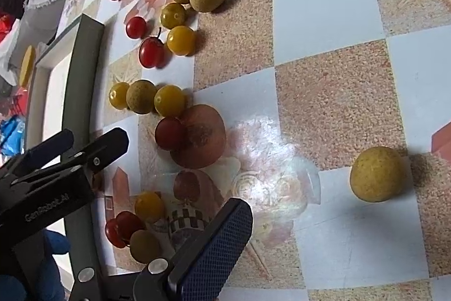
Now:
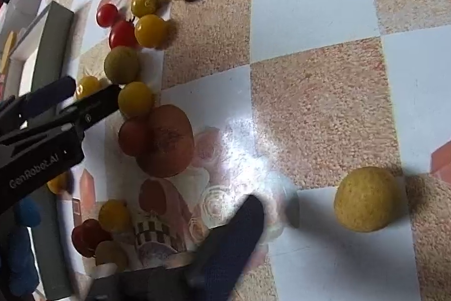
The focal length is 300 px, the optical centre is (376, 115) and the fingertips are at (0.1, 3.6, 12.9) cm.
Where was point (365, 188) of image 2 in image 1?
[374, 161]
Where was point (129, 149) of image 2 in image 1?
[164, 144]
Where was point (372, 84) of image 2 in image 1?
[379, 79]
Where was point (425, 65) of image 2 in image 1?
[424, 61]
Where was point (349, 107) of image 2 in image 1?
[361, 99]
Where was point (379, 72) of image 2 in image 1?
[385, 69]
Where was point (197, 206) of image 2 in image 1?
[229, 192]
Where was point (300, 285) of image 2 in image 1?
[320, 256]
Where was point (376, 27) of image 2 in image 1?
[381, 30]
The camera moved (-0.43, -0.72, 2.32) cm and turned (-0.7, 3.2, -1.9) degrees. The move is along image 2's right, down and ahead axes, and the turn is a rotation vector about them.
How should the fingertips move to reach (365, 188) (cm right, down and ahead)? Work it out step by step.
Match in image 1: (374, 161)
Lens distortion: small
Corrected for the turn = (374, 161) rotated by (0.7, -3.2, 1.9) degrees = (356, 157)
Parallax in y = 157 - 188 = -31 px
Pixels from centre = 157 - 115 = 42 px
Depth = (focal length * move down - pixels from centre * move ahead) / parallax = (300 * (-0.72) - 42 * 2.32) / (-31) = (-216 - 97.44) / (-31) = -313.44 / (-31) = 10.1 cm
Right of the camera = (x - centre x) * depth / focal length = (365 - 376) * 10.1 / 300 = -0.4 cm
Down from the camera = (y - centre y) * depth / focal length = (188 - 115) * 10.1 / 300 = 2.5 cm
Offset = (right, down, depth) - fingertips = (-0.4, 2.5, 10.1) - (0.1, 3.6, 12.9) = (-0.5, -1.1, -2.8) cm
Between the fingers? no
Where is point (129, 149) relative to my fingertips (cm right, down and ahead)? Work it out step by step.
Match in image 1: (164, 144)
Lens distortion: too large to triangulate
Depth by eye ≈ 12.5 cm
Right of the camera ≈ -13.8 cm
Down from the camera ≈ 1.9 cm
Offset = (right, down, depth) - fingertips = (-13.8, 1.9, 12.5) - (0.1, 3.6, 12.9) = (-13.9, -1.7, -0.4) cm
Between the fingers? no
